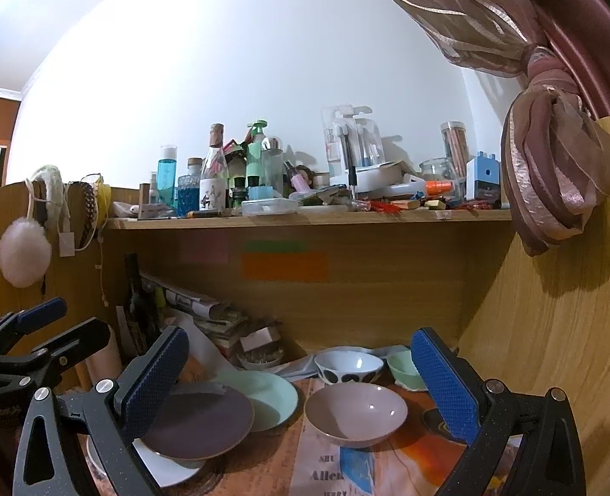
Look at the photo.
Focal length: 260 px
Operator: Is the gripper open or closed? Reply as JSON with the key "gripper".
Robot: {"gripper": "open"}
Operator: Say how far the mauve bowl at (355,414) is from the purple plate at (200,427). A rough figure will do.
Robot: I get 26 cm.
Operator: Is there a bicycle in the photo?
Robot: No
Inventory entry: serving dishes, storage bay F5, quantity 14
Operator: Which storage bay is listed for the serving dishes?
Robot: F5
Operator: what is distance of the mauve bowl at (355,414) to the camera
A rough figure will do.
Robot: Depth: 38 cm.
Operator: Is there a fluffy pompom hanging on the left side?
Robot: Yes
